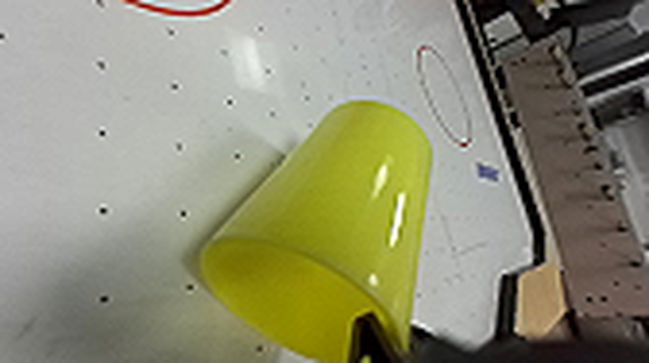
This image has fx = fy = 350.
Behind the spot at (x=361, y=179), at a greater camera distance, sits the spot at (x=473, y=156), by 0.276 metres.
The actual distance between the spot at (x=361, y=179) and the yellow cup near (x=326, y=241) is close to 0.027 metres.
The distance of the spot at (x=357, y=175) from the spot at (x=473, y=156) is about 0.318 metres.
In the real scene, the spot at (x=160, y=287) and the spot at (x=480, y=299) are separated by 0.270 metres, point to point.
